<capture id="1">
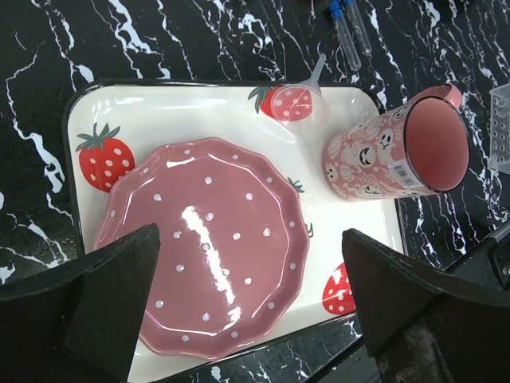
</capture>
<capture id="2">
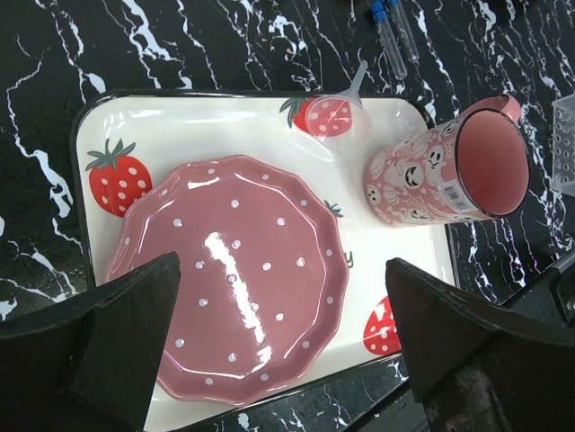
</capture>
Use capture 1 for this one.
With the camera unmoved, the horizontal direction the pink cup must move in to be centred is left.
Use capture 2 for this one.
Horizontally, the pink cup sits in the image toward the right.
